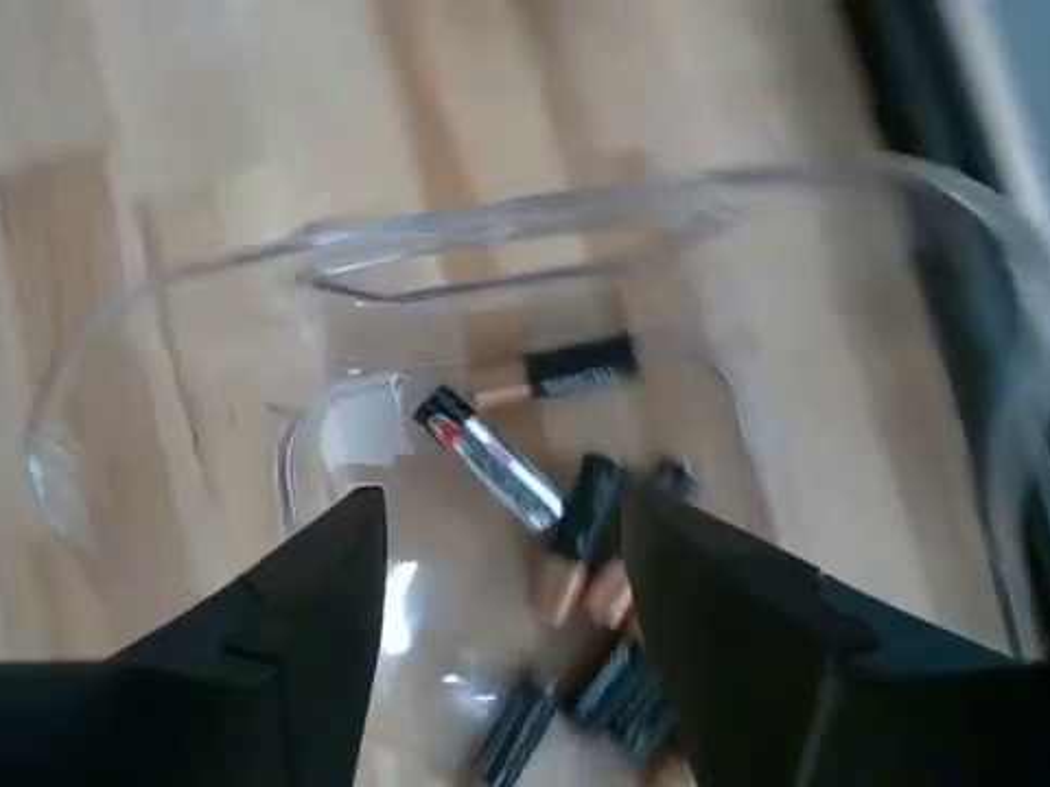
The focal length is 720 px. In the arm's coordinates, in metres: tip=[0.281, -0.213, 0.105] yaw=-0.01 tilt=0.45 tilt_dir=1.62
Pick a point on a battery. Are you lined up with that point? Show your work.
Battery: at (488, 455)
Where the gripper would land: (496, 486)
Error right in the picture ≈ -0.002 m
Error up in the picture ≈ 0.009 m
Picture right, in the arm's axes = (cos(yaw), sin(yaw)) = (cos(-0.01), sin(-0.01)) = (1.000, -0.010)
Picture up, in the arm's axes = (-sin(yaw), cos(yaw)) = (0.010, 1.000)
Move = error right × picture right + error up × picture up = -0.002 × (1.000, -0.010) + 0.009 × (0.010, 1.000) = (-0.002, 0.009) m
Target = tip + move = (0.281, -0.213) + (-0.002, 0.009) = (0.279, -0.204) m
Distance to move = √((-0.002)² + 0.009²) = 0.009 m
Lined up (within 0.02 m)? 0.009 < 0.02, so yes
